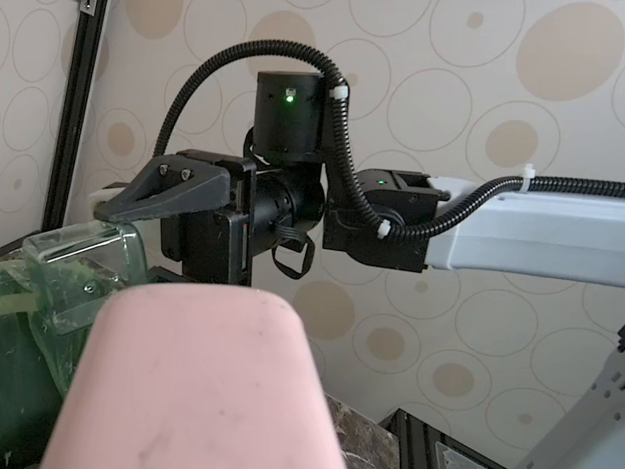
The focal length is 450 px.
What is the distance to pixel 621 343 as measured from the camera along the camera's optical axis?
0.434m

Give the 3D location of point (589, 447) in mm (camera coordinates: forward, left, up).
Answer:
(415, -203, -155)

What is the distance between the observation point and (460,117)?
690mm

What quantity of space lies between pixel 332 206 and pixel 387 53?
394mm

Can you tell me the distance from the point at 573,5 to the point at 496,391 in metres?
0.511

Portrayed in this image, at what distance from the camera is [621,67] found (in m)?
0.655

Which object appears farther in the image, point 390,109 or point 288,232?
point 390,109

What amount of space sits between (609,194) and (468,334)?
0.436 metres

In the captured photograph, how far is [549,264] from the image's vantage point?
1.205 ft

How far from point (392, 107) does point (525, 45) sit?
160mm

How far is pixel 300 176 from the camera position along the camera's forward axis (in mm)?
364

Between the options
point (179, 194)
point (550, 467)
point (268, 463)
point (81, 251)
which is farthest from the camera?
point (550, 467)

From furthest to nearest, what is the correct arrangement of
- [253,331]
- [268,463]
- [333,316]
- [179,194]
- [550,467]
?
1. [333,316]
2. [550,467]
3. [179,194]
4. [253,331]
5. [268,463]

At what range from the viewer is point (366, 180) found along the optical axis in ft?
1.216

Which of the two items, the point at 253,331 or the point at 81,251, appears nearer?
the point at 253,331

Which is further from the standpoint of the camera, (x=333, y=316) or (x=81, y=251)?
(x=333, y=316)

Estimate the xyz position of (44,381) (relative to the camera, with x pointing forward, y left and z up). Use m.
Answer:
(0.344, 0.231, -0.121)

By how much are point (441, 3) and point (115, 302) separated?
660mm

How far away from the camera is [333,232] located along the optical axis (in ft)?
1.171

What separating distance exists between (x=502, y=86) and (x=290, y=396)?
66.8 centimetres

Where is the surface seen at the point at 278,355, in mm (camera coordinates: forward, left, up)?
(92, 8, -23)

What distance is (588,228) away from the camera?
1.170 ft

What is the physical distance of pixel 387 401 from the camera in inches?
32.97
